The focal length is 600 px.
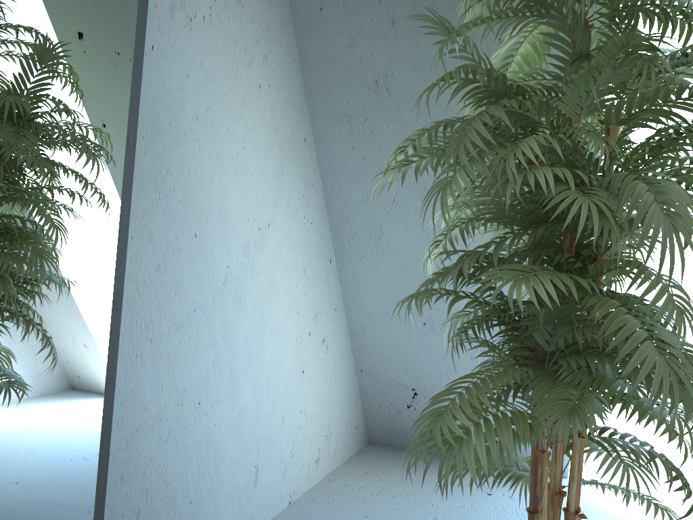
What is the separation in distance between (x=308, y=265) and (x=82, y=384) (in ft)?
4.18

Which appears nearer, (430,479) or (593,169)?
(593,169)

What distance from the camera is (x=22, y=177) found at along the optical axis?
1221 mm

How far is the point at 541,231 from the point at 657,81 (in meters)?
0.47

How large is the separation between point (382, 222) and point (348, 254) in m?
0.26

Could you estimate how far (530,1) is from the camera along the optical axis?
4.78ft

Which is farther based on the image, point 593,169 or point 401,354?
point 401,354

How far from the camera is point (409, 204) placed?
2.56m

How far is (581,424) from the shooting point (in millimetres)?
1113

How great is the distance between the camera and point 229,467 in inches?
80.9

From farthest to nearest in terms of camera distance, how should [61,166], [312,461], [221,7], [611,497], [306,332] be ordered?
[611,497] > [312,461] > [306,332] > [221,7] > [61,166]

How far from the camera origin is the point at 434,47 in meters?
2.15

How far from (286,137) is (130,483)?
1320 millimetres

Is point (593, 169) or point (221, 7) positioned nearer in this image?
point (593, 169)

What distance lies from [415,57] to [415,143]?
57 cm

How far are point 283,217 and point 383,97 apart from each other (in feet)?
1.98

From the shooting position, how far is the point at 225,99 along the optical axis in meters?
1.88

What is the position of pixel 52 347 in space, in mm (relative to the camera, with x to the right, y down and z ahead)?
(-647, 193, 1321)

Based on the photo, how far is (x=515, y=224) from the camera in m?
1.51

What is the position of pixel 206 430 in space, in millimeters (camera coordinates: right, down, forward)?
(-443, 540, 1903)

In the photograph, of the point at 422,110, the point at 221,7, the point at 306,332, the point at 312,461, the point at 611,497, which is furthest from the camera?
the point at 611,497

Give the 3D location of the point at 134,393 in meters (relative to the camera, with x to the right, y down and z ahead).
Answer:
(-0.55, 0.35, 1.56)

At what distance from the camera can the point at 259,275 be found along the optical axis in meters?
2.16
